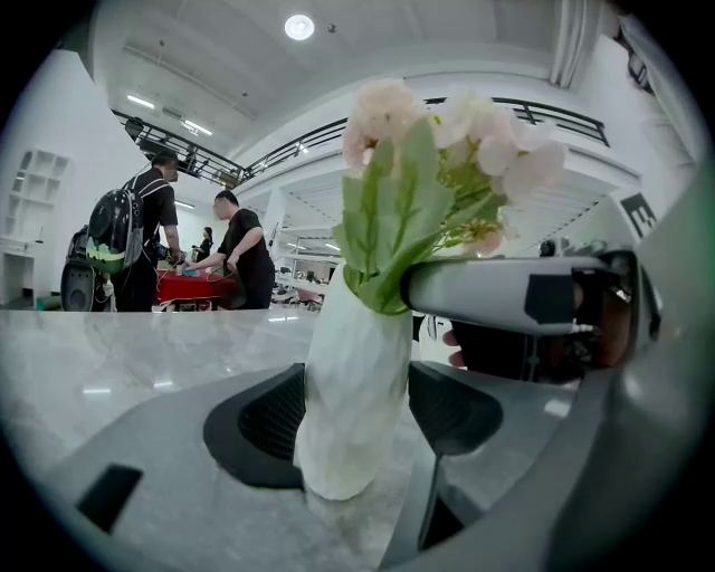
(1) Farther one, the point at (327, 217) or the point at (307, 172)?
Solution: point at (327, 217)
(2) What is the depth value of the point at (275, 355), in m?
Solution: 0.3
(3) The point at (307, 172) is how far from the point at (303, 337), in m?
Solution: 2.7
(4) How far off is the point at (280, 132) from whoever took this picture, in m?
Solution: 3.7
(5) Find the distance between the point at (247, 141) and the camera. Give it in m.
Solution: 4.1
